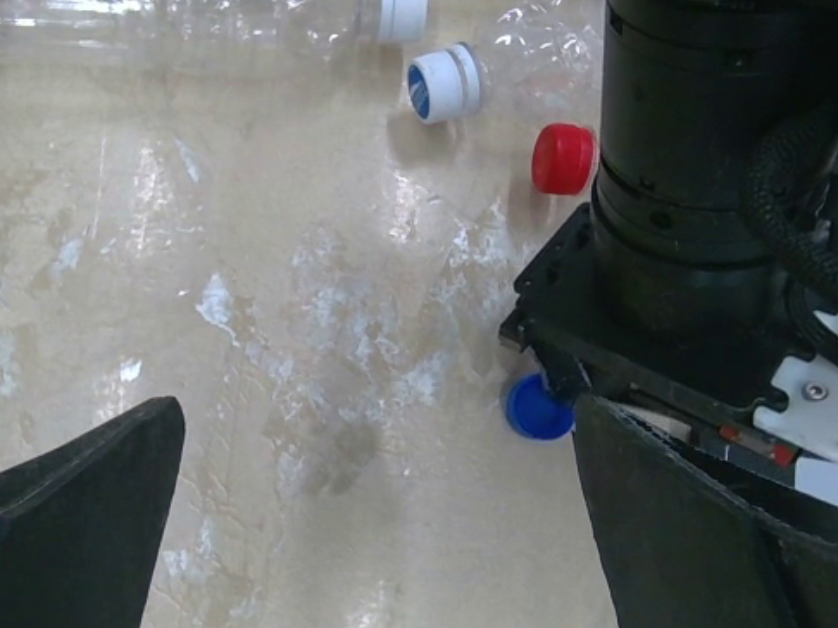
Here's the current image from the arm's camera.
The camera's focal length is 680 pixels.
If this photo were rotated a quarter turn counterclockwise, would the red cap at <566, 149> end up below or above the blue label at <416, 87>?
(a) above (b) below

(a)

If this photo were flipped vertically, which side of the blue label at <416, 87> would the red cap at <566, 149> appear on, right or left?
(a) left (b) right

(b)

